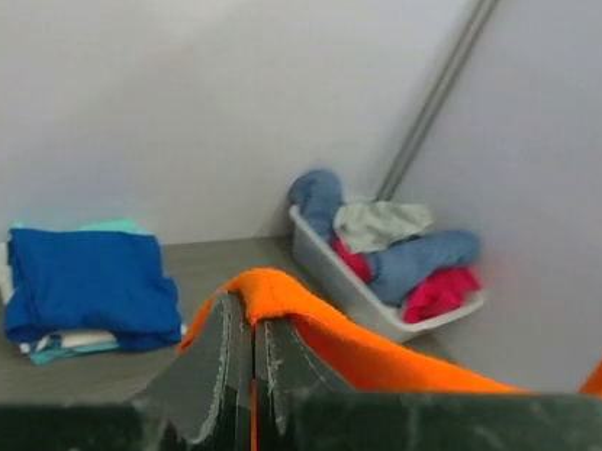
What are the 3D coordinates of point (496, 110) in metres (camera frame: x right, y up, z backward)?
(0.352, 0.207, -1.052)

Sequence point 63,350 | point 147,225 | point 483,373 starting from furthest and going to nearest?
point 483,373 > point 147,225 > point 63,350

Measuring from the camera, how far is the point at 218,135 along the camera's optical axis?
945 mm

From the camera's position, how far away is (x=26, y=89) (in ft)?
2.389

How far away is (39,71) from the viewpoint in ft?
2.375

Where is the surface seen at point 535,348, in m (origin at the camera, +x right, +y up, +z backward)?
(0.409, -0.216, -1.015)

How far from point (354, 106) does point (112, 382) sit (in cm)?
64.1

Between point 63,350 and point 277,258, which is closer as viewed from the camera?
point 63,350

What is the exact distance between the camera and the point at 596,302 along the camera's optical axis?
933 mm

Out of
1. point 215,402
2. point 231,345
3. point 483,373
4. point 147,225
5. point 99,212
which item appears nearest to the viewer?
point 215,402

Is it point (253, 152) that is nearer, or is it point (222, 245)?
point (253, 152)

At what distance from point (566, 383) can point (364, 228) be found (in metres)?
0.430

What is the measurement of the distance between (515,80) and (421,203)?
0.306m

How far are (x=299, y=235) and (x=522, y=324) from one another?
1.418 feet

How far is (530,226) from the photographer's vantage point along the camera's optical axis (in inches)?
40.01

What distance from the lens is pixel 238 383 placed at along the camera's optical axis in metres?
0.087

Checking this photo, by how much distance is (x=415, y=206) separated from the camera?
3.668 feet

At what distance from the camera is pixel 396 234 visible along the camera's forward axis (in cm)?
108.3

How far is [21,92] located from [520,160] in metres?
0.810

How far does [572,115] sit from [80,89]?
76.1 centimetres

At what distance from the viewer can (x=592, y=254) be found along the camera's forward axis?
93.3 cm

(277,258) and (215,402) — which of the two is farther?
(277,258)

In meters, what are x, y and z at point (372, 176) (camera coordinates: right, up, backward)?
(0.150, 0.105, -1.235)
